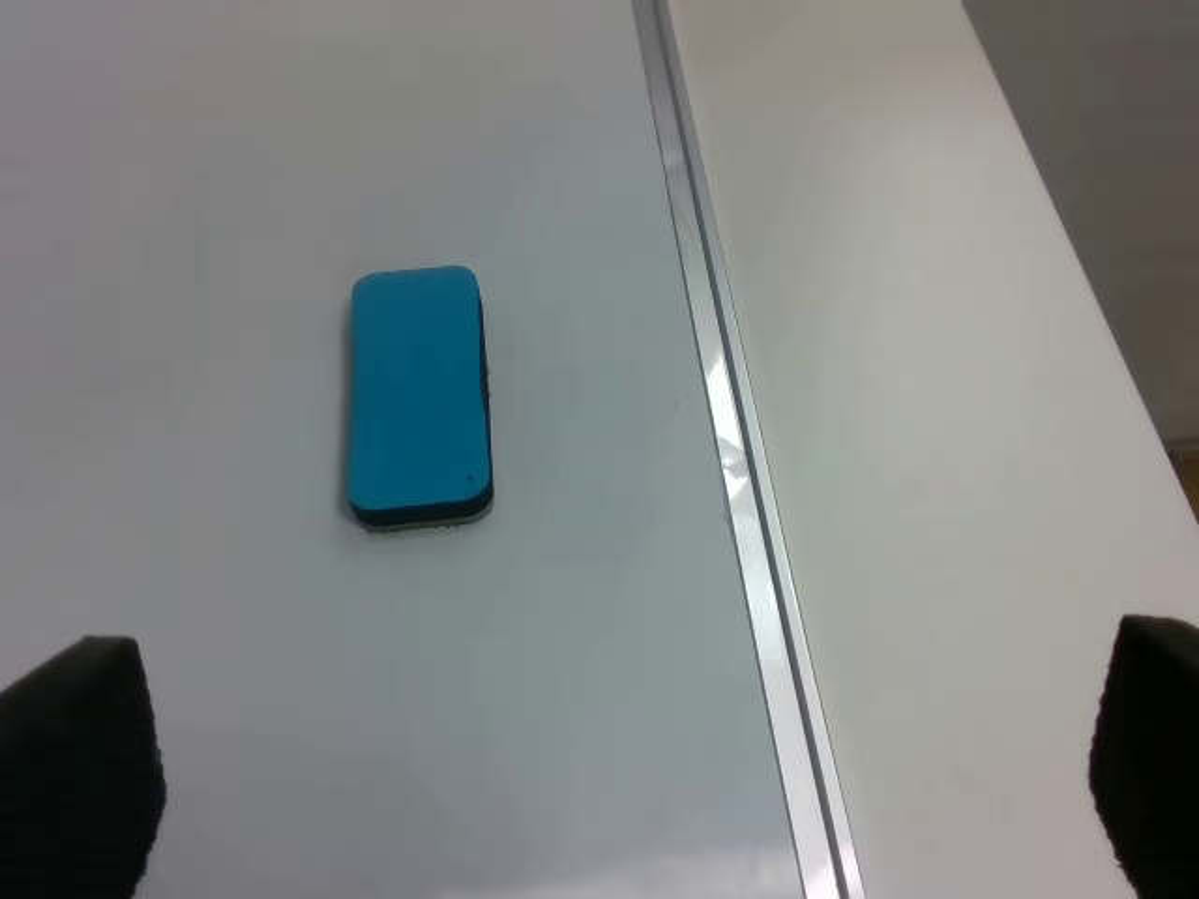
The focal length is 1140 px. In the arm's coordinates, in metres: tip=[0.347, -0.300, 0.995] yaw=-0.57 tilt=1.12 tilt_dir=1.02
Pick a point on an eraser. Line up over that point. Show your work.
Eraser: pixel (416, 394)
Spot straight below the gripper: below the picture
Gap right in the picture ≈ -0.071 m
Gap up in the picture ≈ 0.243 m
Picture right, in the arm's axes = (cos(yaw), sin(yaw)) = (cos(-0.57), sin(-0.57)) = (0.842, -0.540)
Picture up, in the arm's axes = (-sin(yaw), cos(yaw)) = (0.540, 0.842)
Move = gap right · picture right + gap up · picture up = -0.071 · (0.842, -0.540) + 0.243 · (0.540, 0.842) = (0.071, 0.243) m
Goal = tip + move = (0.347, -0.300) + (0.071, 0.243) = (0.418, -0.057) m
Length of the move = √(0.071² + 0.243²) = 0.253 m
Lined up already (within 0.02 m)? 0.253 ≥ 0.02, so no
